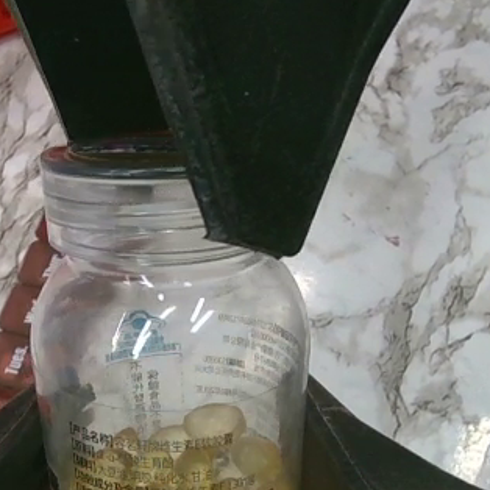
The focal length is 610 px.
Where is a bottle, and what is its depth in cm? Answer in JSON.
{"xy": [170, 333], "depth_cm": 9.3}
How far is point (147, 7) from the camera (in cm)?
6.7
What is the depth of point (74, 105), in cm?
10.6
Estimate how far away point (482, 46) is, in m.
0.422
